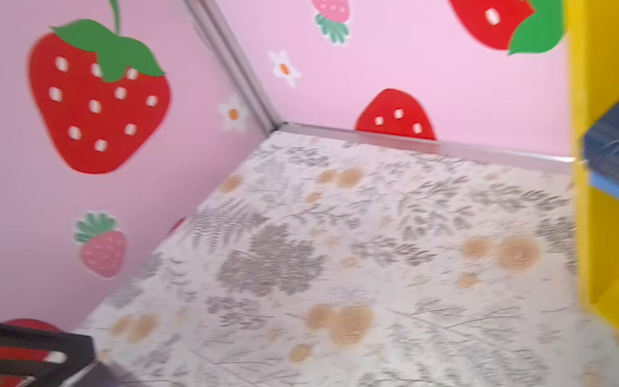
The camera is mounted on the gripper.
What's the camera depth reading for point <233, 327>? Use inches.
It's 19.0 inches away.

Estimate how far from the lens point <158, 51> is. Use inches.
Its depth is about 28.1 inches.

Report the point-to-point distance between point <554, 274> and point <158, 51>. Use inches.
About 24.6 inches apart.

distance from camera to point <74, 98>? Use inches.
Roughly 25.9 inches.

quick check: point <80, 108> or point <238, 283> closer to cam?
Point <238, 283>.

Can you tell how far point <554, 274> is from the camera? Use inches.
13.1 inches or so.

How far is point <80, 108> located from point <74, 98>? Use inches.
Around 0.5 inches, point to point.

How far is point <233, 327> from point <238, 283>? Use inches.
Just about 2.4 inches.

